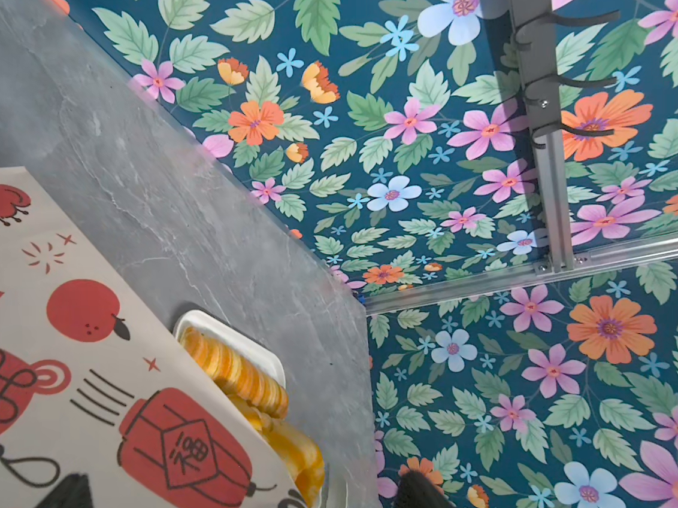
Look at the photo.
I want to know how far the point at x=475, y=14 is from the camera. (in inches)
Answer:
19 inches
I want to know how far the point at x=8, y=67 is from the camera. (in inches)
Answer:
12 inches
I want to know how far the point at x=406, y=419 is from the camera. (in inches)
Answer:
36 inches
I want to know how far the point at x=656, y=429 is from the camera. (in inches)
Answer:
31 inches
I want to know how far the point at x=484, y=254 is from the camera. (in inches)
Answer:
36 inches
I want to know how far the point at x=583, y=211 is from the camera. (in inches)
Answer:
31 inches
